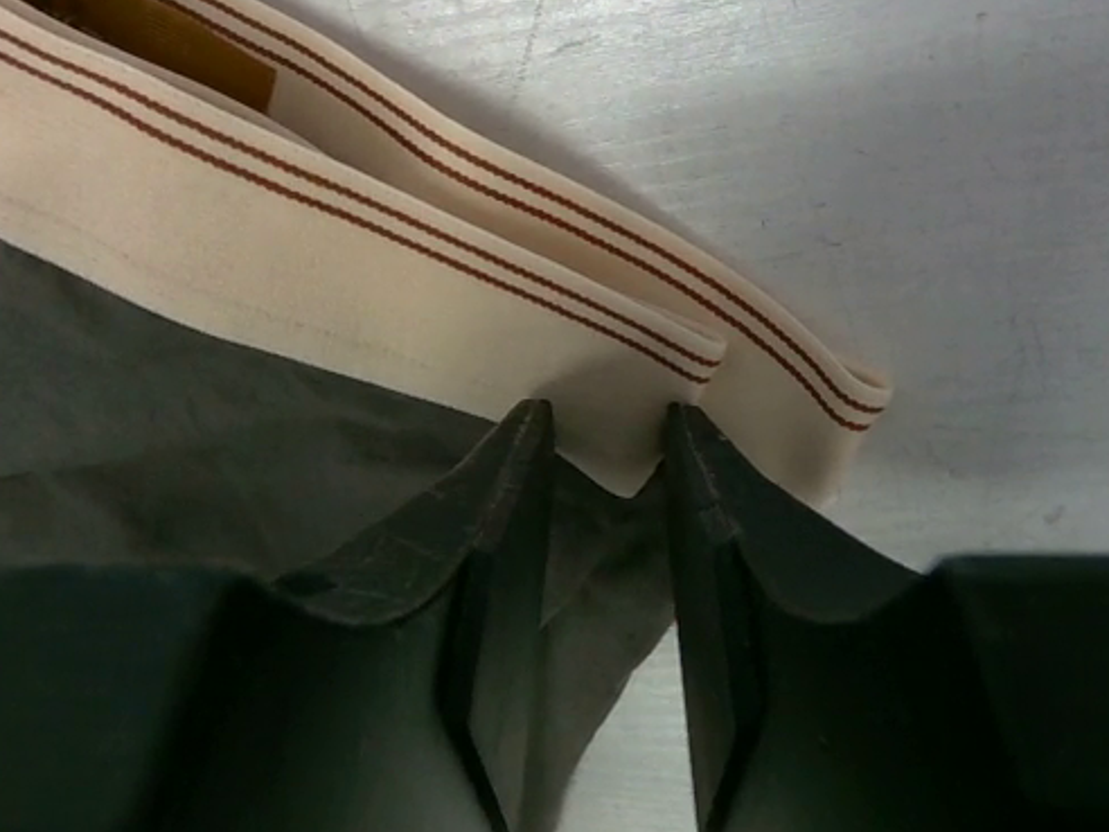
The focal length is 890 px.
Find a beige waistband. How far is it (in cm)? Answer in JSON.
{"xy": [136, 125], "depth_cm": 13.2}
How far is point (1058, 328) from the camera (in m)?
0.13
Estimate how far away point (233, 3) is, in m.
0.14
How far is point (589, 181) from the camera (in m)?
0.14
